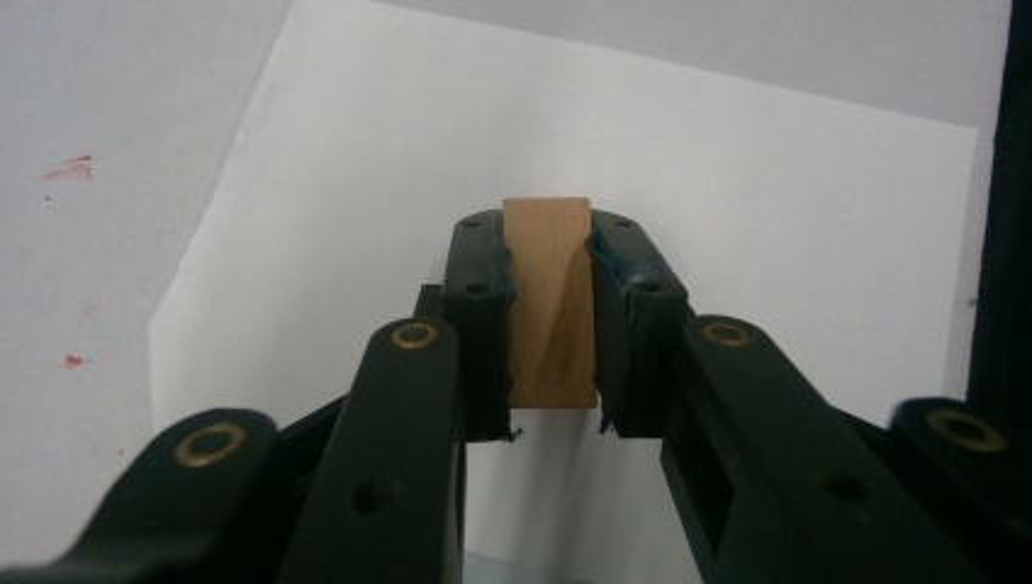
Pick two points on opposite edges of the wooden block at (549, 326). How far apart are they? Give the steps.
Actual size: about 4.0 cm
Endpoints: (547, 197), (551, 407)
Apparent size = sqrt((551 - 547)^2 + (407 - 197)^2) = 210 px
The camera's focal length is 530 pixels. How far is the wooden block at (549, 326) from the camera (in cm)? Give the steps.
Depth = focal length * actual size / apparent size = 530 * 4.0 / 210 = 10.1 cm
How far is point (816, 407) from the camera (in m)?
0.062
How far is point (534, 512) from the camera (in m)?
0.105
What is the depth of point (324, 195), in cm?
11.5
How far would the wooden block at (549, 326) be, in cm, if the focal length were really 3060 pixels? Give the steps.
Depth = focal length * actual size / apparent size = 3060 * 4.0 / 210 = 58.3 cm
